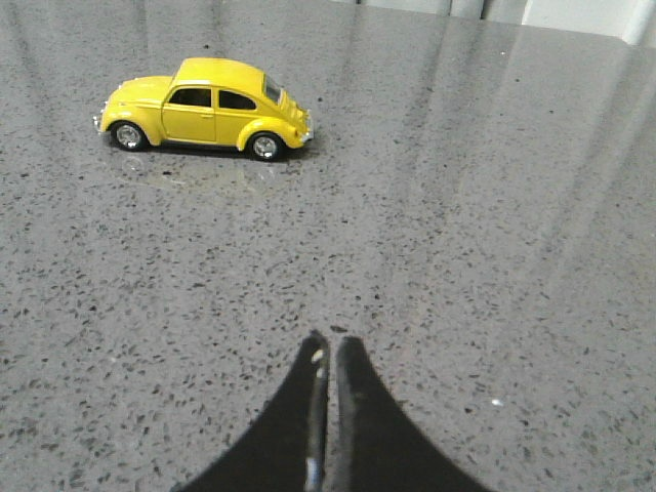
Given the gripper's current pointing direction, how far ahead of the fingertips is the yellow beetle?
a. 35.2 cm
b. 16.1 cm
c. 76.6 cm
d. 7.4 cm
b

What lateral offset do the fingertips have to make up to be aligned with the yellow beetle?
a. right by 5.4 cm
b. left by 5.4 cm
b

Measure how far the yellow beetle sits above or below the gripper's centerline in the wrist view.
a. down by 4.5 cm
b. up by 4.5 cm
b

